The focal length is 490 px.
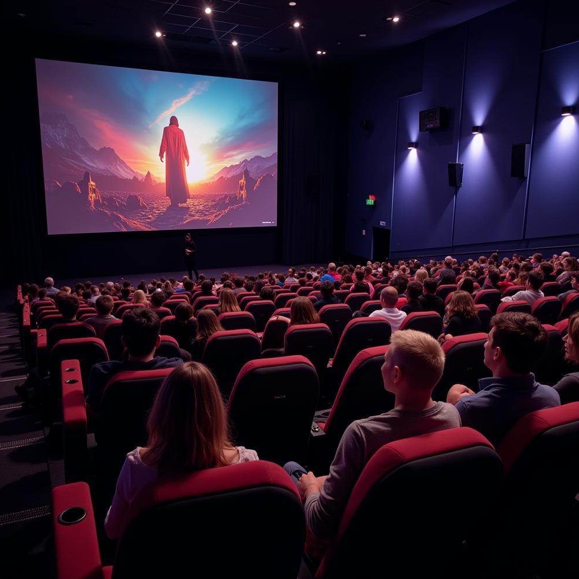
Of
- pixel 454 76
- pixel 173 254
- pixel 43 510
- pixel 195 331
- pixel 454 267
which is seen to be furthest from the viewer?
pixel 173 254

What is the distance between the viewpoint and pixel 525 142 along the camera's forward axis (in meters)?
10.5

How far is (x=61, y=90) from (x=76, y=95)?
0.36 metres

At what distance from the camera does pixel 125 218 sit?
45.7 ft

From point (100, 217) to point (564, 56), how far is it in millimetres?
11715

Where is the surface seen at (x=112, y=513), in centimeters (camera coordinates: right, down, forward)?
(-53, 68, 147)

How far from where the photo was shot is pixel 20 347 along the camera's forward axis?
6643 millimetres

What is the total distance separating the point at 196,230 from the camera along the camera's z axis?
14969 millimetres

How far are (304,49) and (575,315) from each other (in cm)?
1344

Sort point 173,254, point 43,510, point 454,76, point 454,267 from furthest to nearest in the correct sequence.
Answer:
point 173,254, point 454,76, point 454,267, point 43,510

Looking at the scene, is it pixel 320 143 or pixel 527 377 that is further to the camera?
pixel 320 143

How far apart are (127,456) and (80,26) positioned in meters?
13.1

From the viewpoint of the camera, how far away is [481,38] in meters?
11.4

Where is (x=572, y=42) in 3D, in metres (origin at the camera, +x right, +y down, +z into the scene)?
(5.38, -4.69, 9.23)

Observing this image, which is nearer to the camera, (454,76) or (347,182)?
(454,76)

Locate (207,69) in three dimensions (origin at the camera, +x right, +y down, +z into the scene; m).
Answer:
(-2.44, -6.53, 14.44)

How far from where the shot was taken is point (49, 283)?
934 cm

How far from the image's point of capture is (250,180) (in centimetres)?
1556

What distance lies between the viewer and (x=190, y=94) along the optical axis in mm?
14043

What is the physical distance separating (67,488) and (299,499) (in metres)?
0.84

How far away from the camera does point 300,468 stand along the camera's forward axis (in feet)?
6.71

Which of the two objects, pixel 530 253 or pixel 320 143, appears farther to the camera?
pixel 320 143

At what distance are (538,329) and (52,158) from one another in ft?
44.2
